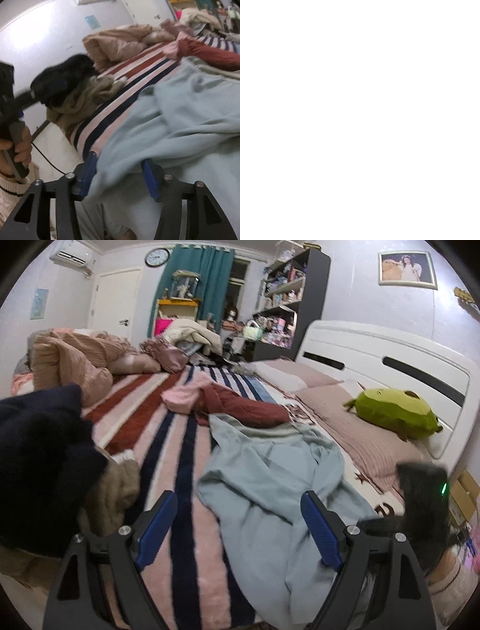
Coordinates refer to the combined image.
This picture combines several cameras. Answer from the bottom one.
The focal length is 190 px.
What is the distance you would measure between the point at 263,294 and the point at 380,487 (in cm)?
286.4

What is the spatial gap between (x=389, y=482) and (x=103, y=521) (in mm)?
616

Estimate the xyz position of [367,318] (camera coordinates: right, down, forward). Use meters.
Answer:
(0.916, -0.894, 0.836)

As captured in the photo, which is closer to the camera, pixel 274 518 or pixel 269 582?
pixel 269 582

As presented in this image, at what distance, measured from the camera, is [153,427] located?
1.454ft

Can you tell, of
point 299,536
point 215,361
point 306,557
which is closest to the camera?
point 306,557

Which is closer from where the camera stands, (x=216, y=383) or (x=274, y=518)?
(x=274, y=518)

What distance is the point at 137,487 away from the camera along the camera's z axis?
242 millimetres

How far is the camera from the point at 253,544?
0.731 ft

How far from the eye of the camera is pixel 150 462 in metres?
0.326

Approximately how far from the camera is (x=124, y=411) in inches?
19.10

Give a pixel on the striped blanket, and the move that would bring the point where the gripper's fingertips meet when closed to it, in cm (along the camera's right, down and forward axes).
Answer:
(168, 450), offset (-15.2, -2.0, 24.4)

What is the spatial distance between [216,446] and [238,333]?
105.92 inches

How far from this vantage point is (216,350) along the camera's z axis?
5.968 ft

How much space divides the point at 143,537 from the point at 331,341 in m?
1.486

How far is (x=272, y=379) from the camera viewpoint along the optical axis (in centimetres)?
108.9

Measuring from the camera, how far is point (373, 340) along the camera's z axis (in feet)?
2.439

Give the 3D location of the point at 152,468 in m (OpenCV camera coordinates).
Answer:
(-0.161, 0.048, 0.312)
